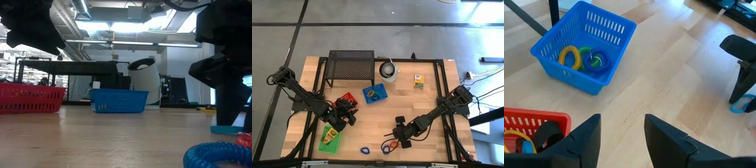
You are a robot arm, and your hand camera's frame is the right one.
Where do I need to move, side to side and up and down, to be pointing at the red basket at column 504, row 127 in millimetres? Tell me briefly. -> 132 mm left and 48 mm down.
how far is the red basket at column 504, row 127 in front of gripper along the direction its pointing
(in millimetres) Tell me briefly. -> 70 mm in the pointing direction.
